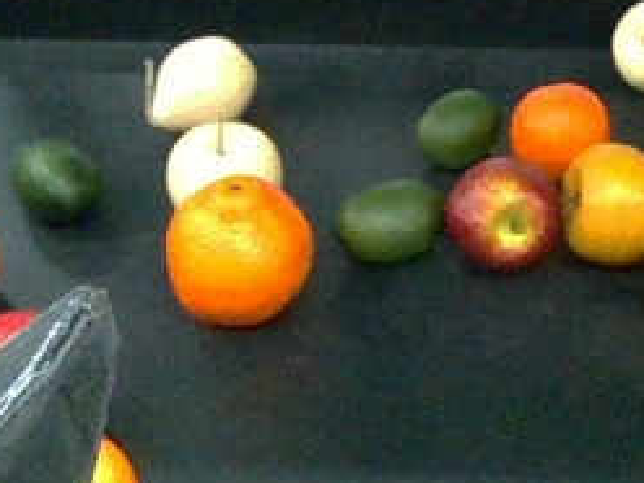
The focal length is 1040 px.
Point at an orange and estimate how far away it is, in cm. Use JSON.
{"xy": [237, 240], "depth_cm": 66.5}
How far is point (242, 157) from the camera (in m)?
0.762
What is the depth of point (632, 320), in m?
0.702
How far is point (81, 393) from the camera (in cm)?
9.3
